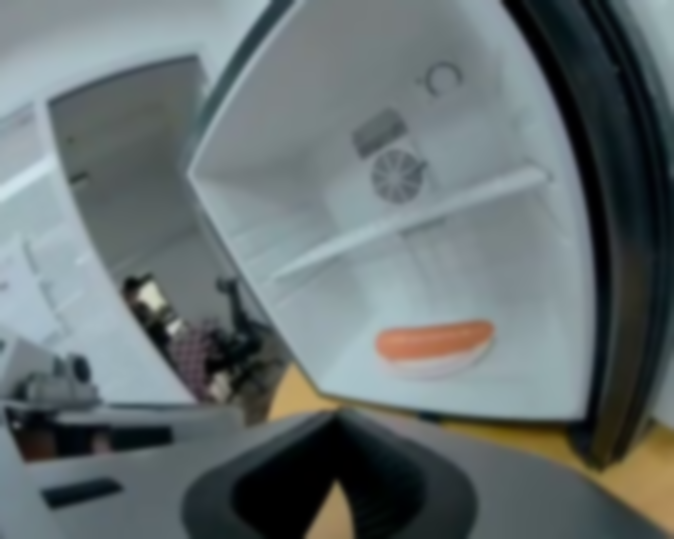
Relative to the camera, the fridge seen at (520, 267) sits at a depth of 314mm.
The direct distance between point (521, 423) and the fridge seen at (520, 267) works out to 224mm.
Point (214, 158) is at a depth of 305mm.
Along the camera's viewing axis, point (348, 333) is 463mm out.
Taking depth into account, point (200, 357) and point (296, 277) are 2525mm apart.
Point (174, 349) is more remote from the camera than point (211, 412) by 2101mm.
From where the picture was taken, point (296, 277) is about 406mm away.
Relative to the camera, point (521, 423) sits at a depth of 184mm.
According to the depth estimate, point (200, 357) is 2300mm from the camera.
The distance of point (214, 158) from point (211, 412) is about 316mm.
